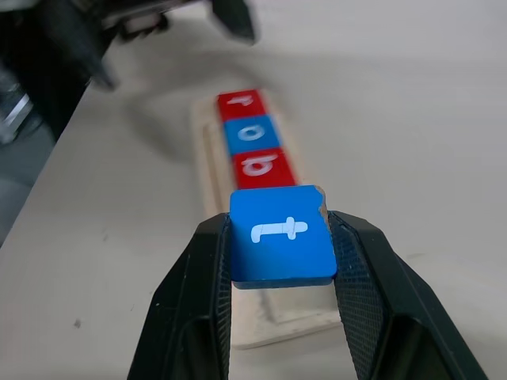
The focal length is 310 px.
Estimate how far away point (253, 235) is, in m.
0.092
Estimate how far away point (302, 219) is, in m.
0.093
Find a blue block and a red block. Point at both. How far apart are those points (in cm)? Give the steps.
Blue block: pixel (282, 245), depth: about 8.8 cm
Red block: pixel (264, 168), depth: about 17.0 cm
Difference in the image plane: about 2.7 cm
Depth difference = 17.0 - 8.8 = 8.2 cm
Distance = sqrt(difference in the image plane^2 + depth difference^2) = sqrt(2.7^2 + 8.2^2) = 8.6 cm
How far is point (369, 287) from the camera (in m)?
0.065
